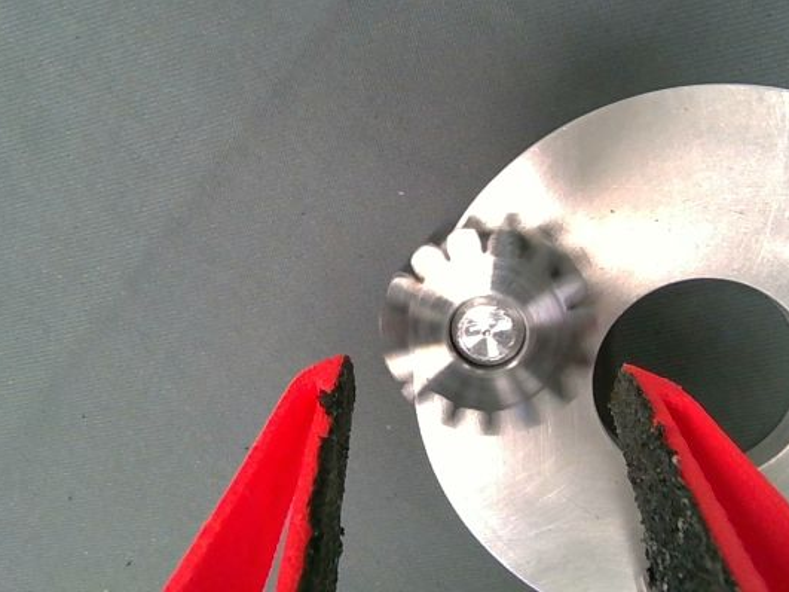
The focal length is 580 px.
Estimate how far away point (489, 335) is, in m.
0.130
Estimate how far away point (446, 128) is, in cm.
14.0
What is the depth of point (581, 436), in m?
0.142
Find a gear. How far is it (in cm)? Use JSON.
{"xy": [482, 323], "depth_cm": 12.9}
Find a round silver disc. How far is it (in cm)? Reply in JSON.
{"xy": [669, 186], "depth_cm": 13.0}
